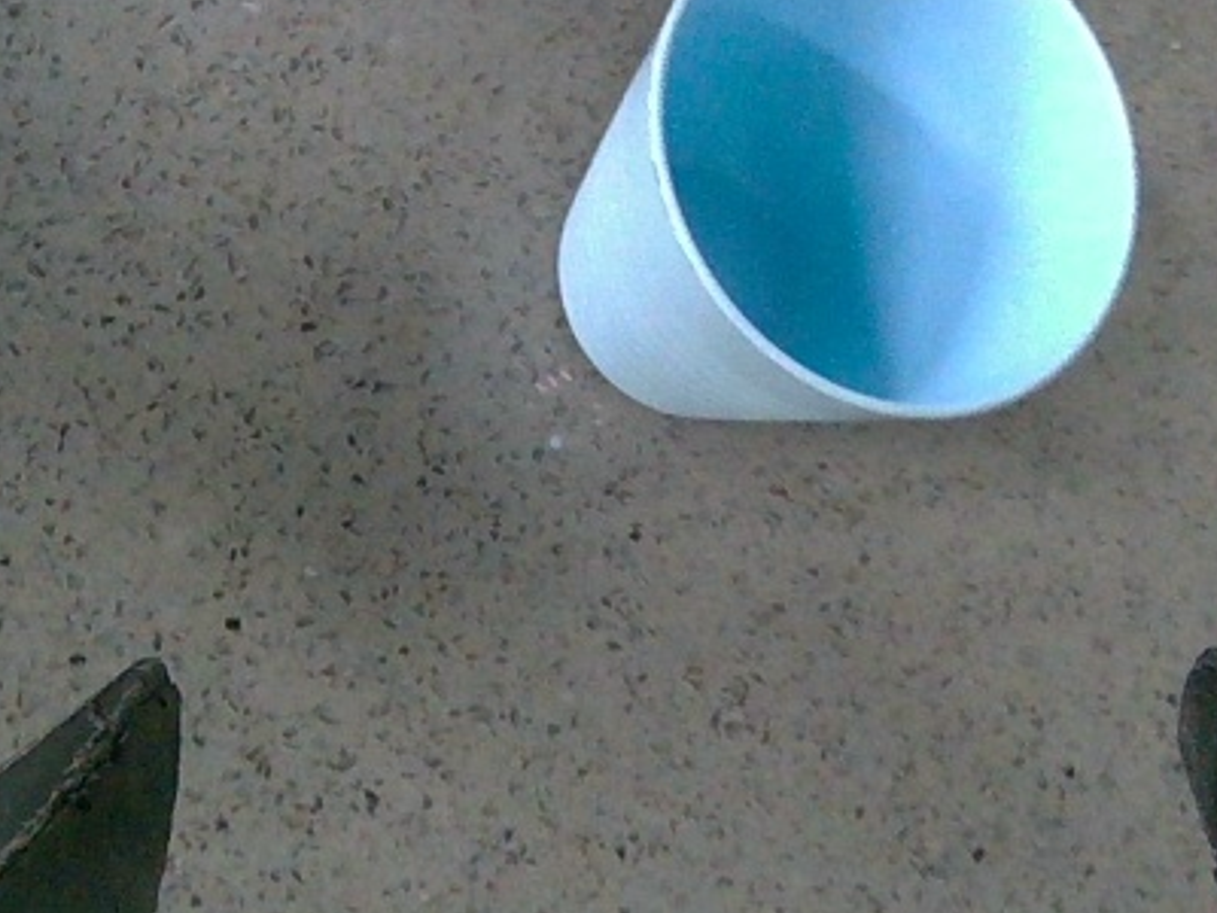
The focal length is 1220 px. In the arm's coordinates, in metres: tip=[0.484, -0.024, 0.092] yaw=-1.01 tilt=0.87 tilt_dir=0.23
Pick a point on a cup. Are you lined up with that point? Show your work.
Cup: pixel (652, 296)
Spot straight below the gripper: (356, 725)
Gap right in the picture: about 0.026 m
Gap up in the picture: about 0.060 m
Picture right, in the arm's axes = (cos(yaw), sin(yaw)) = (cos(-1.01), sin(-1.01)) = (0.532, -0.847)
Picture up, in the arm's axes = (-sin(yaw), cos(yaw)) = (0.847, 0.532)
Move = gap right * picture right + gap up * picture up = 0.026 * (0.532, -0.847) + 0.060 * (0.847, 0.532) = (0.065, 0.010) m
New position = tip + move = (0.484, -0.024) + (0.065, 0.010) = (0.549, -0.014) m
Distance to move = sqrt(0.065^2 + 0.010^2) = 0.066 m
Lined up (within 0.02 m)? 0.066 >= 0.02, so no
